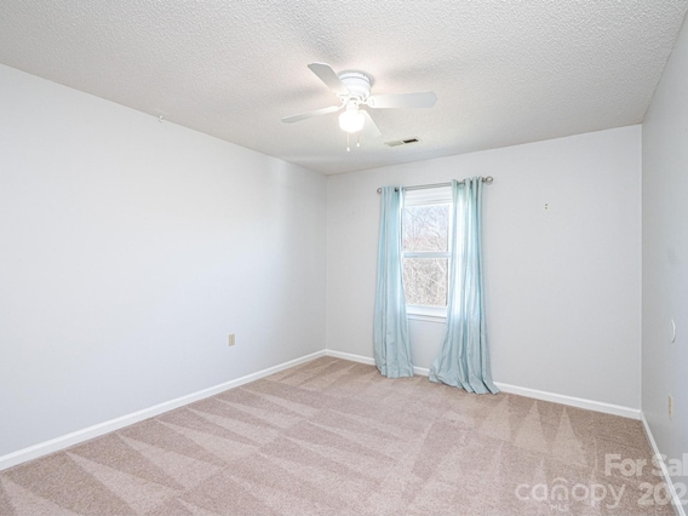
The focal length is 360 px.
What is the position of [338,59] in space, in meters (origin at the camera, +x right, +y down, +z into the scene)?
(-0.03, -1.13, 2.08)

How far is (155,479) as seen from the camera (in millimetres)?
2099

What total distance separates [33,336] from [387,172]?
11.9 feet

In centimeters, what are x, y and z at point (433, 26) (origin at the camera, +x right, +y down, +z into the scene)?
(44, -114, 179)

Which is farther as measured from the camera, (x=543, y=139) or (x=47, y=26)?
(x=543, y=139)

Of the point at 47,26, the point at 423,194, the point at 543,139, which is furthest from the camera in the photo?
the point at 423,194

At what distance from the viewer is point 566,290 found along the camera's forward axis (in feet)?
11.0

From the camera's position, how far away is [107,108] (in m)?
2.66

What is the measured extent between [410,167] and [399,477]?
317 cm

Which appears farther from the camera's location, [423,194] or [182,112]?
[423,194]

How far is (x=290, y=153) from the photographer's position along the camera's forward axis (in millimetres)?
3942

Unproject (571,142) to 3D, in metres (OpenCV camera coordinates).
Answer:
(2.06, -1.05, 3.32)

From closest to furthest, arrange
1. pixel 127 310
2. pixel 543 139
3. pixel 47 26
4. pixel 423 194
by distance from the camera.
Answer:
pixel 47 26, pixel 127 310, pixel 543 139, pixel 423 194

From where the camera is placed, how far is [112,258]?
8.81 ft

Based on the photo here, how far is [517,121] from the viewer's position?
299cm

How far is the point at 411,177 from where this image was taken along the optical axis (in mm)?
4225

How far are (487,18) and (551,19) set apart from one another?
0.31m

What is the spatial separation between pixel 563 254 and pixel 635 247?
0.51 metres

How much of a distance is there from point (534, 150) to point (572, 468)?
2.66 metres

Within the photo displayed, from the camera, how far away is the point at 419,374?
13.6 ft

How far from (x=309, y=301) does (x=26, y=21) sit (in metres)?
3.54

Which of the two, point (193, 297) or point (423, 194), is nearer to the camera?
point (193, 297)

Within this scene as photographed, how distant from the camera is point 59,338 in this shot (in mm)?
2411
